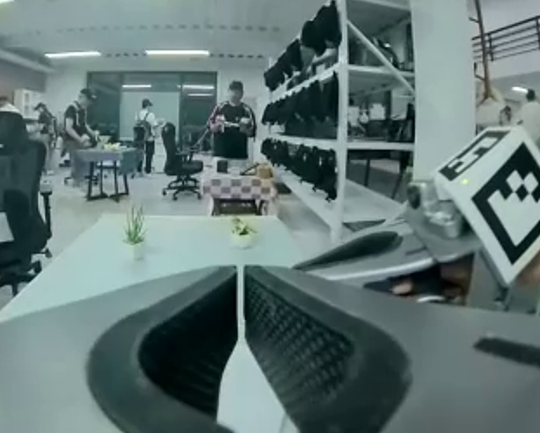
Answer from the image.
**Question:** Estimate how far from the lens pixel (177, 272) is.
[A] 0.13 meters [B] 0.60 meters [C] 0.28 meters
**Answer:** B

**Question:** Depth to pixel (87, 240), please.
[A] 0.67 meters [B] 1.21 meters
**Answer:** A

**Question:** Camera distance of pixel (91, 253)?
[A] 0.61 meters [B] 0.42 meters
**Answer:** A

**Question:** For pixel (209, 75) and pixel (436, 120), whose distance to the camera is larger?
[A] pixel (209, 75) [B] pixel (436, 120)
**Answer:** A

